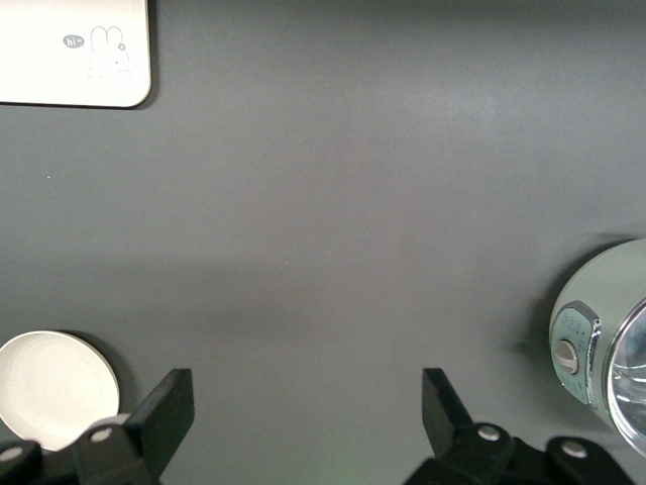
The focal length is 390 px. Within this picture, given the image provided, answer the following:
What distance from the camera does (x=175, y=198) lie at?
539 mm

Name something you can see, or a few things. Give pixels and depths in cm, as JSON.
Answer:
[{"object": "shiny kettle", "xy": [606, 338], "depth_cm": 41.5}]

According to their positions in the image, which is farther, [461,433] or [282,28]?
[282,28]

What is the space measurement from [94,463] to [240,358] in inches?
19.85

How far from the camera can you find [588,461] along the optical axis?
0.09 meters

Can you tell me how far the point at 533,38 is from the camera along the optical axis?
47.4cm

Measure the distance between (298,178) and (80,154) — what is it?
11.96 inches

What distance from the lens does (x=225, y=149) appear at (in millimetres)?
521

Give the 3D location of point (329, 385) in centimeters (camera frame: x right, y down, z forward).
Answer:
(0.6, 21.2, 58.5)

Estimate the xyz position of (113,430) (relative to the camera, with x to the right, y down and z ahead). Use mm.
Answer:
(-62, 55, 113)

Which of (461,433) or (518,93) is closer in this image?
(461,433)

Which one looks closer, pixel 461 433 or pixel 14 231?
pixel 461 433

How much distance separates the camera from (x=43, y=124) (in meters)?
0.53

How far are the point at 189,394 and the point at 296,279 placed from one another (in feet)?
1.30

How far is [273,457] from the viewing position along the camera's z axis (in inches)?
24.24

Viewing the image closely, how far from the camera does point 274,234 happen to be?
21.33 inches

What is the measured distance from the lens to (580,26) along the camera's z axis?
18.44 inches

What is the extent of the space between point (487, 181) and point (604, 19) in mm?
228
